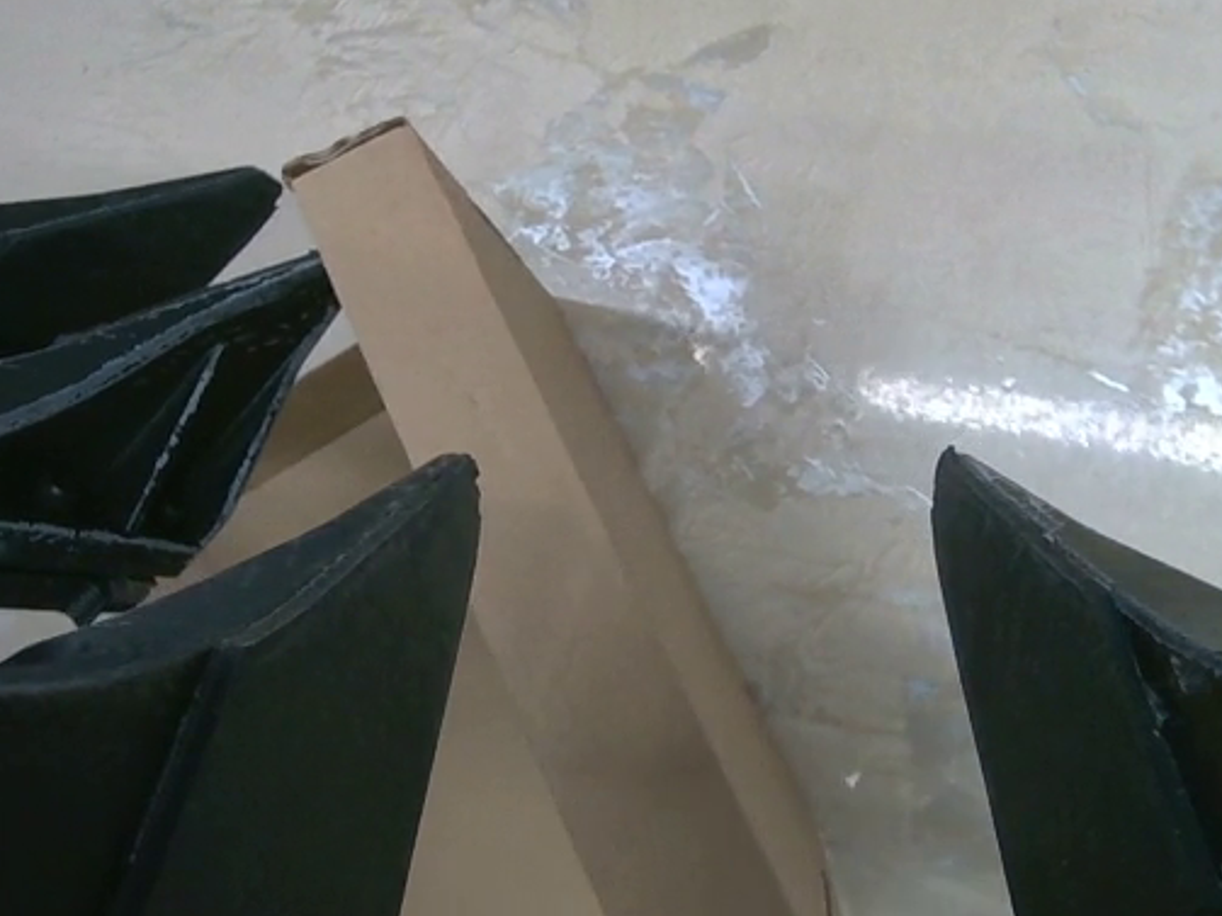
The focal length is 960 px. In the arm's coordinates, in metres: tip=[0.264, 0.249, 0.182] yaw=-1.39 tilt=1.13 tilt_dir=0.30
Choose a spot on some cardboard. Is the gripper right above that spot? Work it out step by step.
Cardboard: pixel (666, 771)
Spot straight below the gripper: (832, 535)
Error right in the picture ≈ -0.015 m
Error up in the picture ≈ -0.049 m
Picture right, in the arm's axes = (cos(yaw), sin(yaw)) = (cos(-1.39), sin(-1.39)) = (0.180, -0.984)
Picture up, in the arm's axes = (-sin(yaw), cos(yaw)) = (0.984, 0.180)
Move = error right × picture right + error up × picture up = -0.015 × (0.180, -0.984) + (-0.049) × (0.984, 0.180) = (-0.051, 0.006) m
New position = tip + move = (0.264, 0.249) + (-0.051, 0.006) = (0.213, 0.255) m
Distance to move = √((-0.051)² + 0.006²) = 0.051 m
Lined up (within 0.02 m)? 0.051 ≥ 0.02, so no
